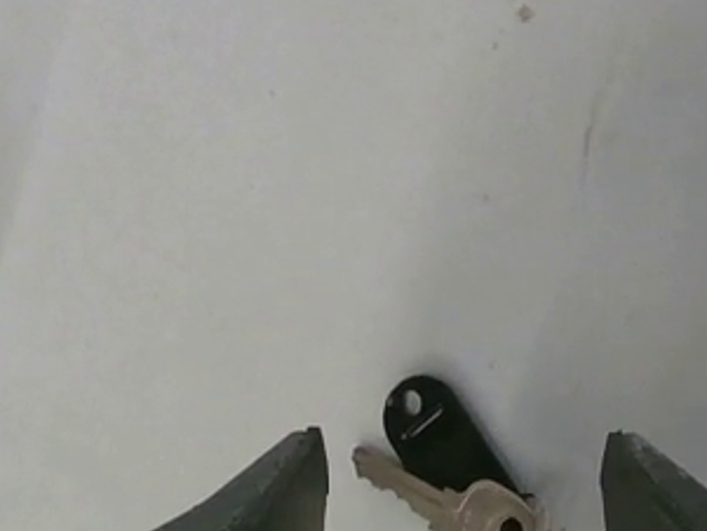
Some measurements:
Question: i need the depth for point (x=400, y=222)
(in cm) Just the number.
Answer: 24.1

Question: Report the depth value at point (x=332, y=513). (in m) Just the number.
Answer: 0.239

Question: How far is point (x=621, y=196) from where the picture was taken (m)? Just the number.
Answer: 0.213

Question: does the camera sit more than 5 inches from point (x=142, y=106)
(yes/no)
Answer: Yes.

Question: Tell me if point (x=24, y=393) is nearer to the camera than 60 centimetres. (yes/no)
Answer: Yes.

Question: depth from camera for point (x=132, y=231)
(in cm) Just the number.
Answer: 28.6

